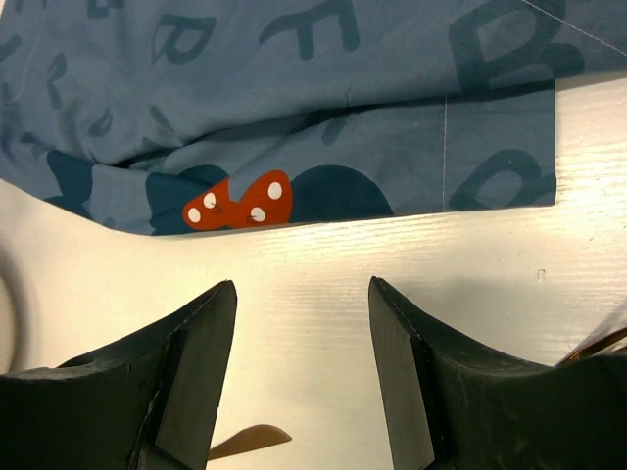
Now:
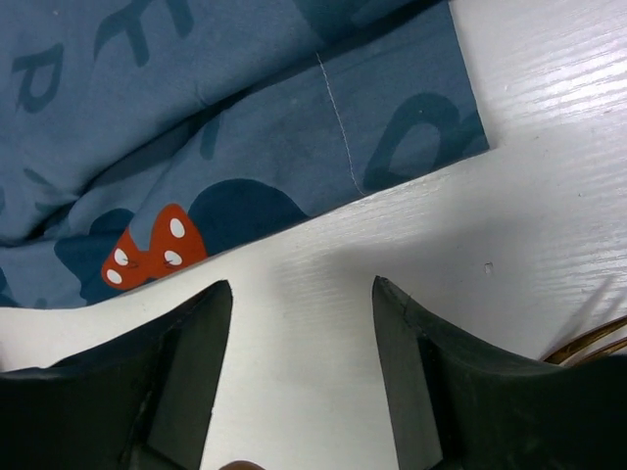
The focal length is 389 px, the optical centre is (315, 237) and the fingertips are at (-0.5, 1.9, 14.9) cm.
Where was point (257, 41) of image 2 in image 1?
[412, 73]
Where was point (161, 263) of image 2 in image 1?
[244, 216]
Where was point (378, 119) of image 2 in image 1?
[474, 157]
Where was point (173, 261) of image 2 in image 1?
[257, 218]
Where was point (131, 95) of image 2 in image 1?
[289, 79]
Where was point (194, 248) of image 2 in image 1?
[281, 211]
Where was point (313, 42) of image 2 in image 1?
[453, 87]
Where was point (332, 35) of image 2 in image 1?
[468, 87]
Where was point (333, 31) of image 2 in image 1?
[471, 85]
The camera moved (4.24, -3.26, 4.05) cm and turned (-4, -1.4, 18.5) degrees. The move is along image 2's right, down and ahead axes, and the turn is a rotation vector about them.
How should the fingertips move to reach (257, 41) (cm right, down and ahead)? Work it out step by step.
In image 1: (412, 73)
Lens distortion: small
Without the rotation = (412, 73) rotated by (4, 1.4, -18.5) degrees = (362, 14)
Parallax in x = 362 - 257 = 105 px
Pixels from centre = 362 - 315 = 47 px
Depth = (focal length * move right - pixels from centre * move ahead) / parallax = (389 * 4.24 - 47 * 4.05) / 105 = (1649.36 - 190.35) / 105 = 1459.01 / 105 = 13.9 cm
Right of the camera = (x - centre x) * depth / focal length = (257 - 315) * 13.9 / 389 = -2.1 cm
Down from the camera = (y - centre y) * depth / focal length = (41 - 237) * 13.9 / 389 = -7.0 cm
Offset = (right, down, depth) - fingertips = (-2.1, -7.0, 13.9) - (-0.5, 1.9, 14.9) = (-1.6, -8.9, -1.0) cm
Between the fingers? no
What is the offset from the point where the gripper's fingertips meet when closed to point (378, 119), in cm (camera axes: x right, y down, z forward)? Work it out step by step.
In image 1: (474, 157)
Lens distortion: small
Without the rotation = (474, 157) rotated by (4, 1.4, -18.5) degrees = (449, 78)
Parallax in x = 449 - 378 = 71 px
Pixels from centre = 449 - 315 = 134 px
Depth = (focal length * move right - pixels from centre * move ahead) / parallax = (389 * 4.24 - 134 * 4.05) / 71 = (1649.36 - 542.7) / 71 = 1106.66 / 71 = 15.6 cm
Right of the camera = (x - centre x) * depth / focal length = (378 - 315) * 15.6 / 389 = 2.5 cm
Down from the camera = (y - centre y) * depth / focal length = (119 - 237) * 15.6 / 389 = -4.7 cm
Offset = (right, down, depth) - fingertips = (2.5, -4.7, 15.6) - (-0.5, 1.9, 14.9) = (3.0, -6.6, 0.7) cm
Between the fingers? no
